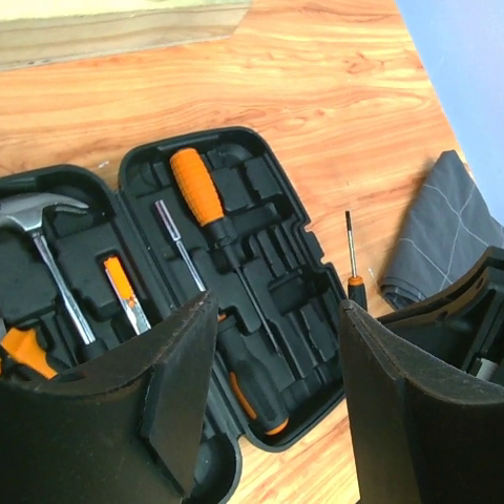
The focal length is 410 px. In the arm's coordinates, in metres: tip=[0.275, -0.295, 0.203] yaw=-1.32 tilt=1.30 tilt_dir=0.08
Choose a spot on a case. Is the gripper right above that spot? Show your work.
Case: pixel (298, 291)
Spot straight below the gripper: (142, 359)
Gap right in the picture ≈ 0.126 m
Gap up in the picture ≈ 0.070 m
Picture right, in the arm's axes = (cos(yaw), sin(yaw)) = (cos(-1.32), sin(-1.32)) = (0.248, -0.969)
Picture up, in the arm's axes = (-sin(yaw), cos(yaw)) = (0.969, 0.248)
Move = gap right × picture right + gap up × picture up = 0.126 × (0.248, -0.969) + 0.070 × (0.969, 0.248) = (0.099, -0.105) m
Goal = tip + move = (0.275, -0.295) + (0.099, -0.105) = (0.374, -0.400) m
Length of the move = √(0.099² + (-0.105)²) = 0.144 m
Lined up (within 0.02 m)? 0.144 ≥ 0.02, so no
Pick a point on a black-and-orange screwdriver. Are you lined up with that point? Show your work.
Black-and-orange screwdriver: pixel (254, 387)
Spot straight below the gripper: (142, 359)
Gap right in the picture ≈ 0.076 m
Gap up in the picture ≈ -0.017 m
Picture right, in the arm's axes = (cos(yaw), sin(yaw)) = (cos(-1.32), sin(-1.32)) = (0.248, -0.969)
Picture up, in the arm's axes = (-sin(yaw), cos(yaw)) = (0.969, 0.248)
Move = gap right × picture right + gap up × picture up = 0.076 × (0.248, -0.969) + (-0.017) × (0.969, 0.248) = (0.002, -0.078) m
Goal = tip + move = (0.275, -0.295) + (0.002, -0.078) = (0.277, -0.373) m
Length of the move = √(0.002² + (-0.078)²) = 0.078 m
Lined up (within 0.02 m)? 0.078 ≥ 0.02, so no
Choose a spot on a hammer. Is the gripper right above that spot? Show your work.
Hammer: pixel (18, 212)
Spot straight below the gripper: (142, 359)
Gap right in the picture ≈ -0.098 m
Gap up in the picture ≈ 0.079 m
Picture right, in the arm's axes = (cos(yaw), sin(yaw)) = (cos(-1.32), sin(-1.32)) = (0.248, -0.969)
Picture up, in the arm's axes = (-sin(yaw), cos(yaw)) = (0.969, 0.248)
Move = gap right × picture right + gap up × picture up = -0.098 × (0.248, -0.969) + 0.079 × (0.969, 0.248) = (0.052, 0.115) m
Goal = tip + move = (0.275, -0.295) + (0.052, 0.115) = (0.327, -0.180) m
Length of the move = √(0.052² + 0.115²) = 0.126 m
Lined up (within 0.02 m)? 0.126 ≥ 0.02, so no
